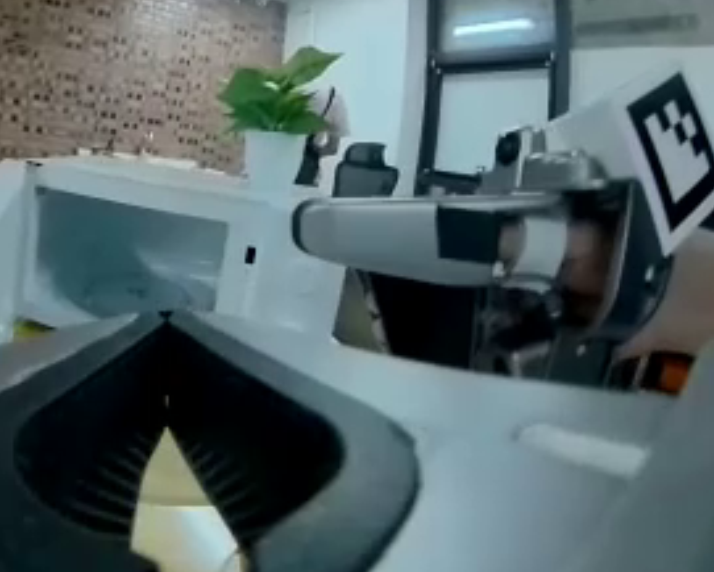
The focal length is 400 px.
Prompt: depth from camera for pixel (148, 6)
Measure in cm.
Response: 218.8

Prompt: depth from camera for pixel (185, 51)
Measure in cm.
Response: 256.9

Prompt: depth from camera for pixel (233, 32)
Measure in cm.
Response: 284.7

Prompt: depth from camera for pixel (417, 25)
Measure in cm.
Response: 263.2

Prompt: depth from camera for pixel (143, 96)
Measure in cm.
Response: 244.1

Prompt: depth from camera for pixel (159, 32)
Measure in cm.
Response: 234.1

